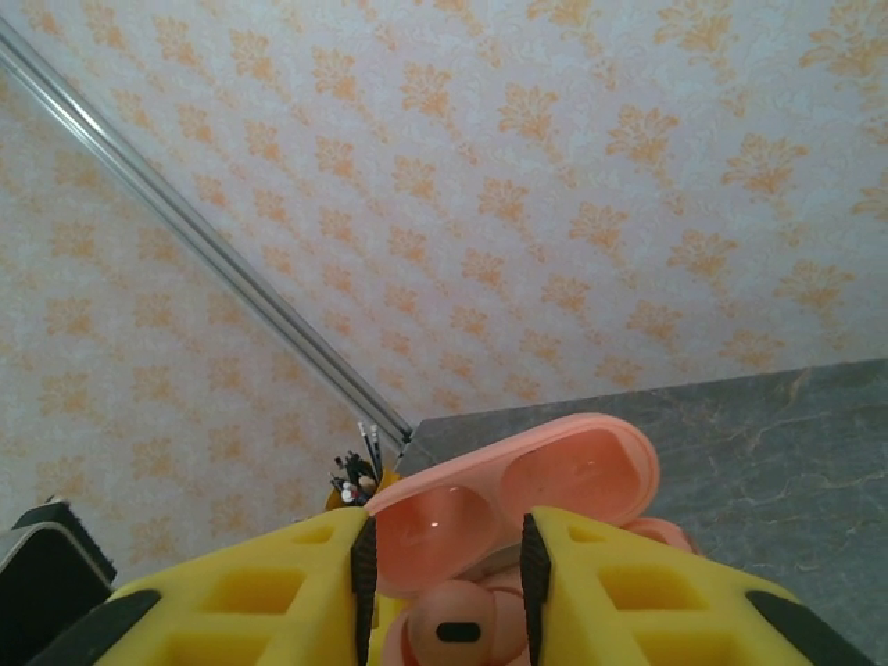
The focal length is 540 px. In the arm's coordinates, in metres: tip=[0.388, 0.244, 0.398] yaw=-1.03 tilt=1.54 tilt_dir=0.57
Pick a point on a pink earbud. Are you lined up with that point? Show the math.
Pink earbud: pixel (451, 616)
Spot straight below the gripper: (507, 585)
Offset right in the picture: about -0.013 m
Offset up in the picture: about -0.002 m
Picture right, in the arm's axes = (cos(yaw), sin(yaw)) = (cos(-1.03), sin(-1.03)) = (0.515, -0.857)
Picture up, in the arm's axes = (-sin(yaw), cos(yaw)) = (0.857, 0.515)
Move = offset right * picture right + offset up * picture up = -0.013 * (0.515, -0.857) + (-0.002) * (0.857, 0.515) = (-0.008, 0.010) m
Target = tip + move = (0.388, 0.244) + (-0.008, 0.010) = (0.380, 0.254) m
Distance to move = sqrt((-0.008)^2 + 0.010^2) = 0.013 m
Lined up (within 0.02 m)? 0.013 < 0.02, so yes
